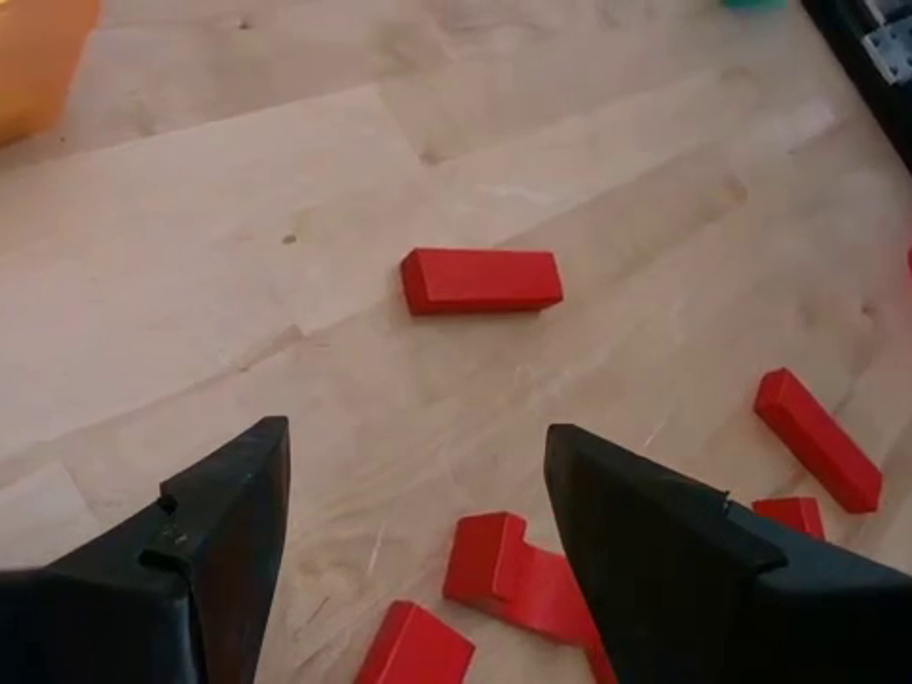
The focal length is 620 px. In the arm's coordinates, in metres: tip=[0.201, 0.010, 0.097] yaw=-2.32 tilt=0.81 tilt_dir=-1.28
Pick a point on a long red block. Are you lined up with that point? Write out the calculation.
Long red block: at (422, 652)
Where the gripper would land if it went straight down: (235, 503)
Offset right in the picture ~ 0.061 m
Offset up in the picture ~ -0.047 m
Picture right, in the arm's axes = (cos(yaw), sin(yaw)) = (cos(-2.32), sin(-2.32)) = (-0.681, -0.732)
Picture up, in the arm's axes = (-sin(yaw), cos(yaw)) = (0.732, -0.681)
Move = offset right * picture right + offset up * picture up = 0.061 * (-0.681, -0.732) + (-0.047) * (0.732, -0.681) = (-0.076, -0.013) m
Goal = tip + move = (0.201, 0.010) + (-0.076, -0.013) = (0.125, -0.003) m
Distance to move = sqrt((-0.076)**2 + (-0.013)**2) = 0.077 m
Lined up (within 0.02 m)? 0.077 >= 0.02, so no
